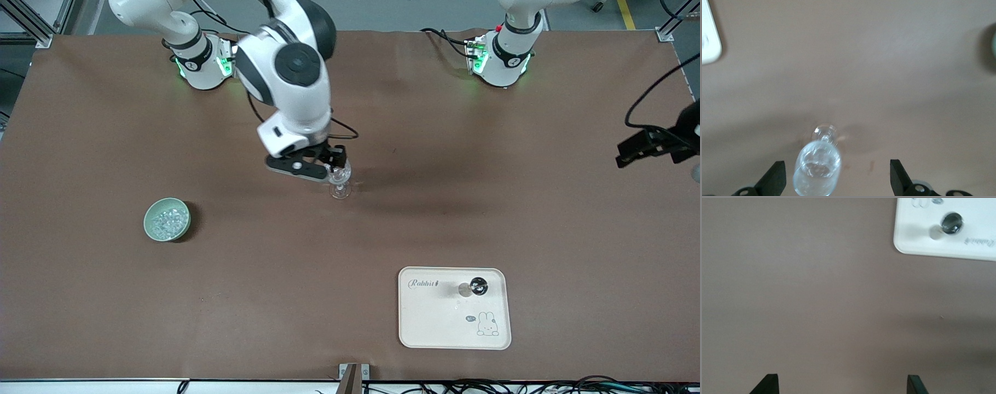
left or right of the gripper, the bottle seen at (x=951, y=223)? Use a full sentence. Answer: From the hand's current position, the bottle seen at (x=951, y=223) is to the right.
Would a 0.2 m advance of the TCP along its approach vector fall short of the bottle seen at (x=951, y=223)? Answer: Yes.
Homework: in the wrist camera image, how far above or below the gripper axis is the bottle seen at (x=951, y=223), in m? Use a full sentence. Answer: Seen from the wrist camera, the bottle seen at (x=951, y=223) sits off the gripper axis vertically, at 0.211 m up.
